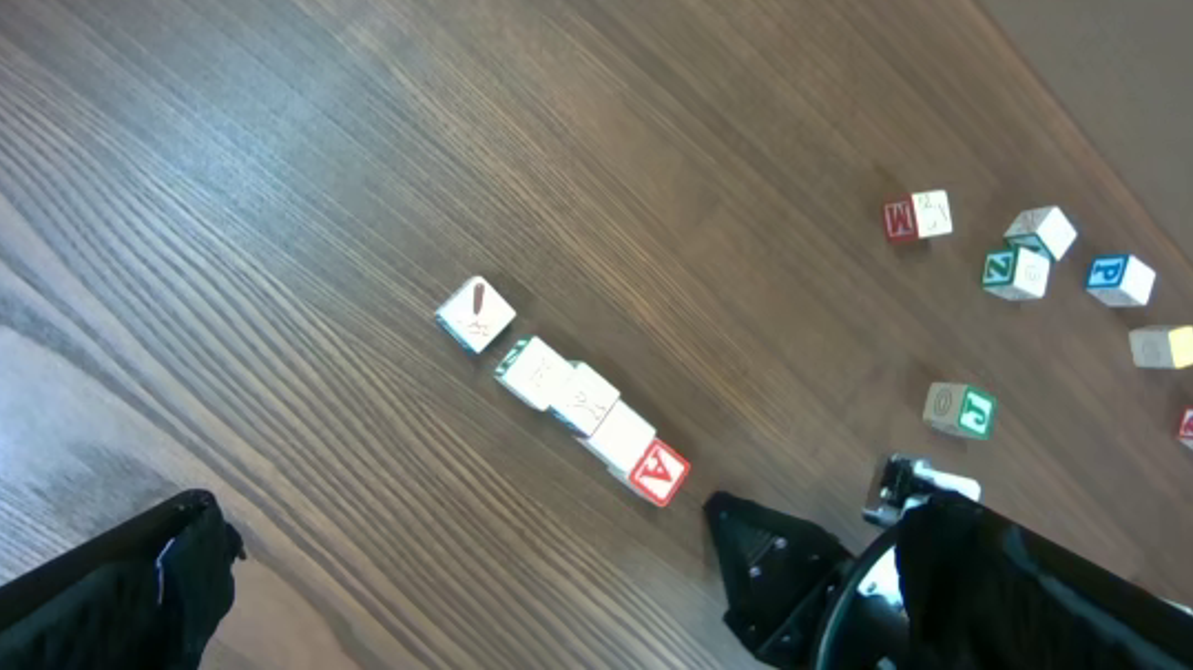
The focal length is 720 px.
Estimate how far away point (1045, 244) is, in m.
0.517
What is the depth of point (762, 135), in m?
0.482
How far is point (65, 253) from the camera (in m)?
0.351
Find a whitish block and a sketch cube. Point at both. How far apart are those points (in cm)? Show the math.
Whitish block: pixel (476, 315), depth ≈ 38.2 cm
Sketch cube: pixel (1043, 231), depth ≈ 51.7 cm
Difference across the image ≈ 39.5 cm
Depth difference = 51.7 − 38.2 = 13.5 cm
Distance = √(difference across the image² + depth difference²) = √(39.5² + 13.5²) = 41.7 cm
